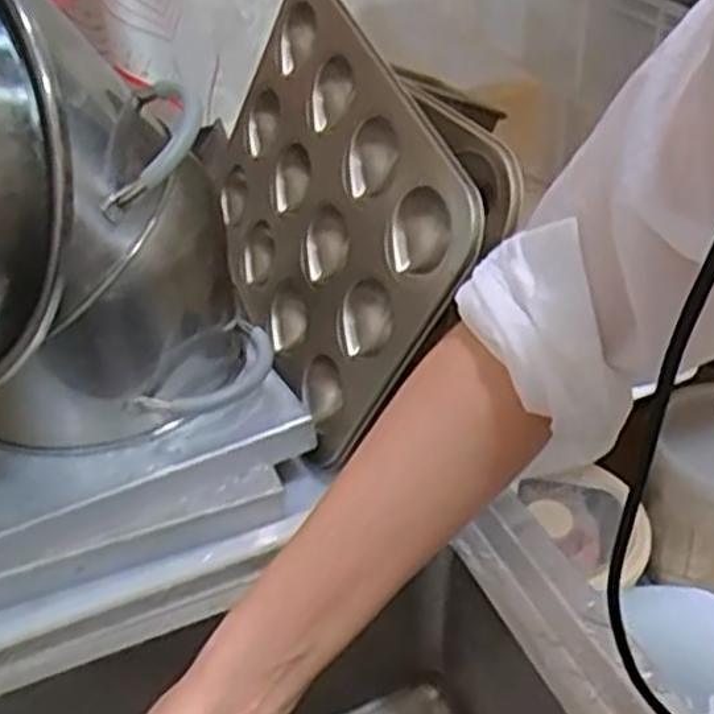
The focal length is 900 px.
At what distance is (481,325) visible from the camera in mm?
409

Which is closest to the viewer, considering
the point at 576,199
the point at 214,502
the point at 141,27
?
the point at 576,199

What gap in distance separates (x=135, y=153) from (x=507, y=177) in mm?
262

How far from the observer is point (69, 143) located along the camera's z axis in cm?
52.1

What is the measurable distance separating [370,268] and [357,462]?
0.26 metres

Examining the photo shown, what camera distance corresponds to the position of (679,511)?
4.759 feet

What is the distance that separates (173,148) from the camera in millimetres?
585

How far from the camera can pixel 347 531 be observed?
0.40 m

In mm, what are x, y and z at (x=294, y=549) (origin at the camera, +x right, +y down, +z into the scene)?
(-27, 84, 393)

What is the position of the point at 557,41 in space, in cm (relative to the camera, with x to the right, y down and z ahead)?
(19.2, -30.2, 86.9)

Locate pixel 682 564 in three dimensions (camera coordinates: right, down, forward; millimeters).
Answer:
(526, 335, 1437)

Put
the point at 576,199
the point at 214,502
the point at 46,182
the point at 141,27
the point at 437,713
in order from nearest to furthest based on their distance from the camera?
the point at 576,199, the point at 46,182, the point at 214,502, the point at 437,713, the point at 141,27

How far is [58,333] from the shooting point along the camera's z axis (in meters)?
0.58

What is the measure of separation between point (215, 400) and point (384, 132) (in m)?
0.23

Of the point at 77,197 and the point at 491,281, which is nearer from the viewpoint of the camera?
the point at 491,281

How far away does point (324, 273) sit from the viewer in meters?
0.72

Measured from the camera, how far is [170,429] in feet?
2.20

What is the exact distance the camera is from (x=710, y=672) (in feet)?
2.84

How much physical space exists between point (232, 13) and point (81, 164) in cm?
66.5

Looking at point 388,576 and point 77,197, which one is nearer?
point 388,576

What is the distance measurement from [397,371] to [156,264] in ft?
0.60

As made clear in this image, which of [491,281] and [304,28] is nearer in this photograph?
[491,281]

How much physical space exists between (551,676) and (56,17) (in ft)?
1.66
